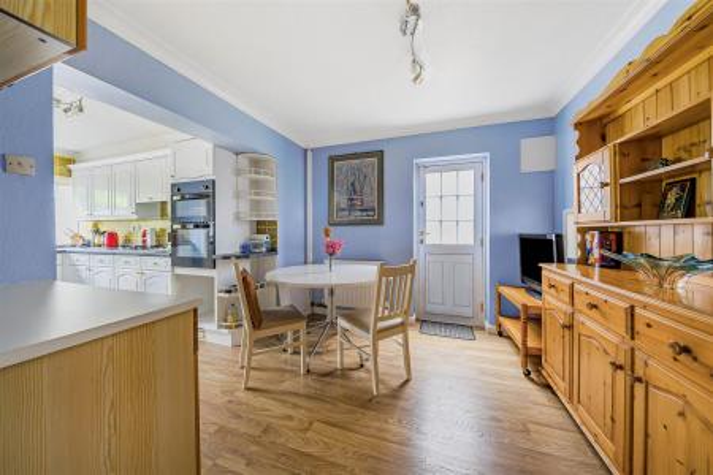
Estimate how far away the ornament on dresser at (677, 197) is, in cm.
145.8
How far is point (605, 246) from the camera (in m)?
1.89
